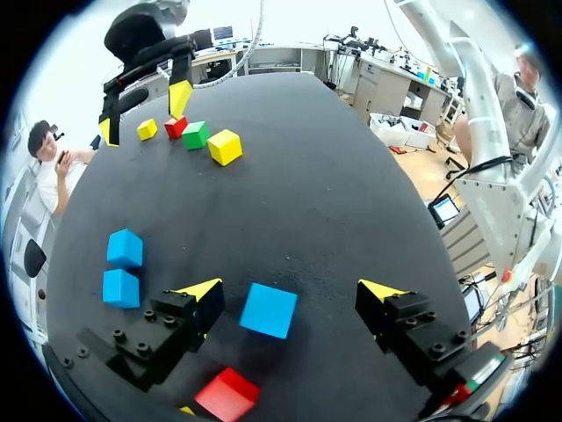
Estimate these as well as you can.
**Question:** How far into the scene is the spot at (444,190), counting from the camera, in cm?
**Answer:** Close to 38.0 centimeters.

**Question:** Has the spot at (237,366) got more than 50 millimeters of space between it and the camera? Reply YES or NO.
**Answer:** YES

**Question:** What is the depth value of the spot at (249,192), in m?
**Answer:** Close to 0.192 meters.

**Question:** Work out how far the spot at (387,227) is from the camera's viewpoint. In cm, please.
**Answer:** Approximately 17.2 centimeters.

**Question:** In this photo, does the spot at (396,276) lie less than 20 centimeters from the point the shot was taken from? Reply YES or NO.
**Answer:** YES

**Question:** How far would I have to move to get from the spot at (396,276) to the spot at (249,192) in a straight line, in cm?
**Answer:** Just about 16.9 centimeters.

